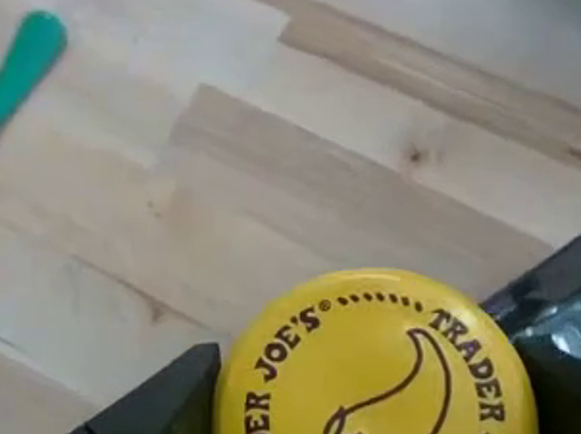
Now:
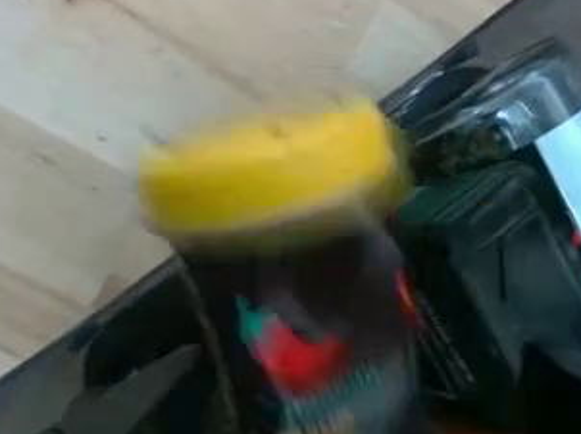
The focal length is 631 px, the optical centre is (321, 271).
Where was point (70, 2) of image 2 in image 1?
[155, 322]
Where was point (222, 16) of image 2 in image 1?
hidden
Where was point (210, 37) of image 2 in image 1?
hidden
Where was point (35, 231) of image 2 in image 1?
out of view
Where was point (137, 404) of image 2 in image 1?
on the gripper
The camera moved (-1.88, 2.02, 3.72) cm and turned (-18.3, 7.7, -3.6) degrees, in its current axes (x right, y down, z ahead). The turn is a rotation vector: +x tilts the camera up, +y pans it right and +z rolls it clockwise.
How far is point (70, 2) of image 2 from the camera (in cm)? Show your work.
In image 1: (155, 322)
Lens distortion: small
Corrected for the turn = (155, 322) rotated by (18.3, -7.7, 3.6) degrees = (57, 100)
Disparity in y = 100 - 2 = 98 px
Pixels from centre = 100 - 271 = -171 px
Depth = (focal length × move down - pixels from centre × move ahead) / disparity = (631 × 2.02 - (-171) × 3.72) / 98 = (1274.62 - (-636.12)) / 98 = 1910.74 / 98 = 19.5 cm
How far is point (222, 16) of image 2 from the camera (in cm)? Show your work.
In image 1: hidden, so can't triangulate
Depth ≈ 19.6 cm
